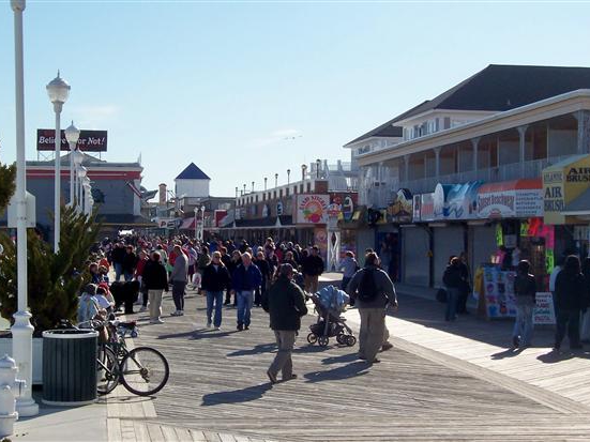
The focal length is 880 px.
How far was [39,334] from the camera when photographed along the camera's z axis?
12474 millimetres

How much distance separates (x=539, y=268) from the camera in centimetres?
2571

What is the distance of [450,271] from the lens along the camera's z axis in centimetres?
2167

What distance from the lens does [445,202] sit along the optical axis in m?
30.4

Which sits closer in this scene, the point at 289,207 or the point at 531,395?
the point at 531,395

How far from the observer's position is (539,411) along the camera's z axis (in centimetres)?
1111

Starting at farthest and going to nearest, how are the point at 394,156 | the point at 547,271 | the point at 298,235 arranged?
the point at 298,235
the point at 394,156
the point at 547,271

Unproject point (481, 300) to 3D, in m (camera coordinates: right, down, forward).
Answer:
(4.68, 1.99, 22.18)

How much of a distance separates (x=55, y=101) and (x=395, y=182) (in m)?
28.7

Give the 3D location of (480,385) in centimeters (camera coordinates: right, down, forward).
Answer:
(271, 241, 1291)

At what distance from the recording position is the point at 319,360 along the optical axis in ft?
50.7

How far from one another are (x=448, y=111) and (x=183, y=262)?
2391 centimetres

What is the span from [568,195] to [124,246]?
51.1 ft

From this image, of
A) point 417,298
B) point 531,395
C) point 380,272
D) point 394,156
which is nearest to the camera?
point 531,395

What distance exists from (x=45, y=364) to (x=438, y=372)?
631cm

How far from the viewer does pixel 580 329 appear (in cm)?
1848

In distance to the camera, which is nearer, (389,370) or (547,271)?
(389,370)

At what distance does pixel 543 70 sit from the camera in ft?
145

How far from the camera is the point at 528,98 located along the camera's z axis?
41756 mm

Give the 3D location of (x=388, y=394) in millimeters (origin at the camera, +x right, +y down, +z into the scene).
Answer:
(1286, 2395, 12164)

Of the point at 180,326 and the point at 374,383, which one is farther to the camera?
the point at 180,326

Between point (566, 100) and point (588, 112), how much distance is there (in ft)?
2.32

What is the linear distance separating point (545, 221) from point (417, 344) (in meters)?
7.19
